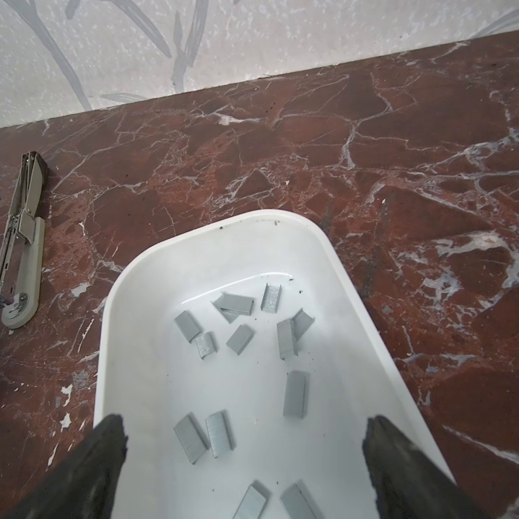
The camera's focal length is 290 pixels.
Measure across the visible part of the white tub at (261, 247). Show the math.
Actual span ~ 17.0 cm
Edge pixels: (98, 364), (393, 364)
Apparent span = 393 - 98 = 295 px
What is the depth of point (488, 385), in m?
0.189
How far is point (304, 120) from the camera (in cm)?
38.8
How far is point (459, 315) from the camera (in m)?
0.216
